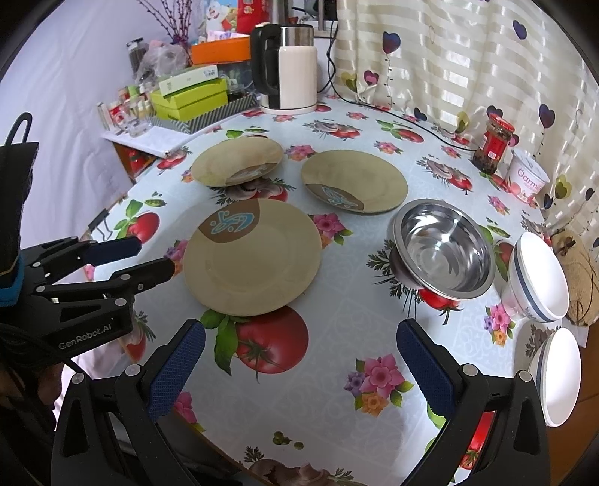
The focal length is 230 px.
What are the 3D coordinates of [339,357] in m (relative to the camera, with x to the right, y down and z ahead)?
(0.035, 0.089, 0.183)

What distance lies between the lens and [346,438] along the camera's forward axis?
0.14 meters

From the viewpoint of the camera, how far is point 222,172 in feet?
1.07

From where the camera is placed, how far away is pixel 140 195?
325 mm

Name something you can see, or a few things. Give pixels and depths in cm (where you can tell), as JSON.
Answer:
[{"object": "white tub", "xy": [528, 176]}, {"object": "red-lidded jar", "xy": [492, 146]}, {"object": "steel bowl", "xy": [446, 251], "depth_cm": 24.1}, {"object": "blue band", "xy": [527, 295]}]

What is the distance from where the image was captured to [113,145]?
0.72 meters

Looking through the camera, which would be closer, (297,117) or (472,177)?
(472,177)

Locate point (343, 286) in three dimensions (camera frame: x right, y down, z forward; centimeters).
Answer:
(4.4, 3.2, 22.3)

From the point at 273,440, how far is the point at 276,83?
601mm

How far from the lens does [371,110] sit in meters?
0.52

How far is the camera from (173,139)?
0.45m

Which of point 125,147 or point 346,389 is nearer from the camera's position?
point 346,389

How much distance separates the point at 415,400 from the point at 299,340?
0.399 ft

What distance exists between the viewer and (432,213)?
0.24m

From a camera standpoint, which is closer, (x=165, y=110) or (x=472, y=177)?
(x=472, y=177)

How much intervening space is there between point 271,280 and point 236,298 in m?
0.04

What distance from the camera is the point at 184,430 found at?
139mm

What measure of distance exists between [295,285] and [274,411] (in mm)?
116
